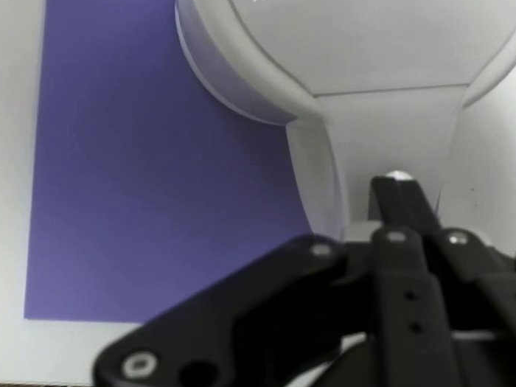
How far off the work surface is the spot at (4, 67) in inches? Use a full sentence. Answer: Measured up from the work surface, the spot at (4, 67) is at 0.0 inches.
